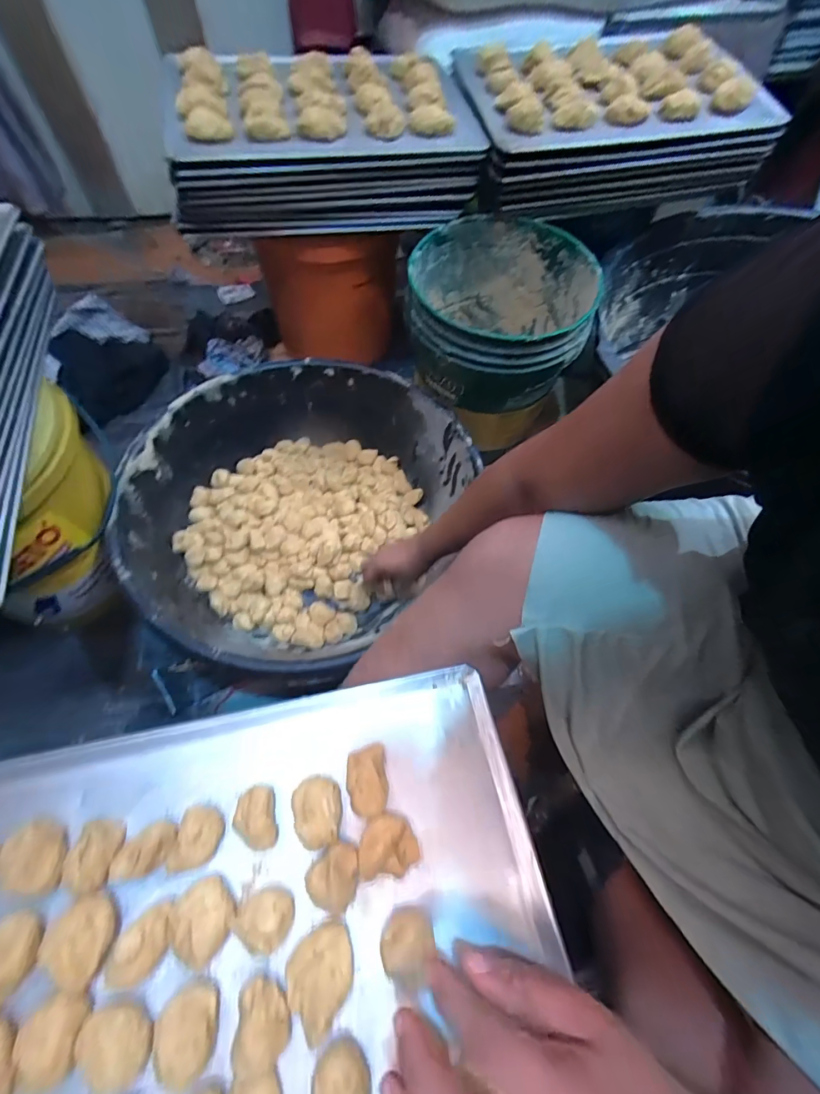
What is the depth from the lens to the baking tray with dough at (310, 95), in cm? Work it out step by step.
Edge pixels: (173, 103), (466, 103)
Real size across the view ≈ 42.0 cm
Size in pixels = 466 - 173 = 293 px
Focal length ≈ 430 px
Depth = focal length · real size / size in pixels = 430 · 42.0 / 293 = 61.6 cm
